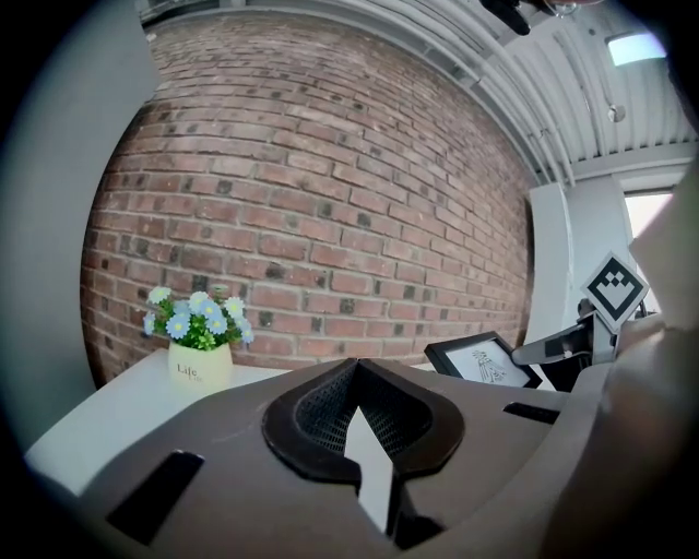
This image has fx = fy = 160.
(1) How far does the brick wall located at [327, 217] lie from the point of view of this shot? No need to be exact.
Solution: approximately 15 inches
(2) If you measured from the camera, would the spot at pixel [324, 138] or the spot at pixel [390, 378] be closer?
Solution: the spot at pixel [390, 378]
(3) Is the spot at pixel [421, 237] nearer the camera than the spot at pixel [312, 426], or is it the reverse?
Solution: the spot at pixel [312, 426]
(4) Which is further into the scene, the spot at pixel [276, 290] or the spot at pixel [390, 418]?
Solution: the spot at pixel [276, 290]
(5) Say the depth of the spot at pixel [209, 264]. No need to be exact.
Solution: approximately 12 inches
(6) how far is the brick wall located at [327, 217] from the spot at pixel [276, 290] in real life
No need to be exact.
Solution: approximately 8 inches
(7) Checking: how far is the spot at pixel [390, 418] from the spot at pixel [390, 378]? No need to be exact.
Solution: approximately 1 inch
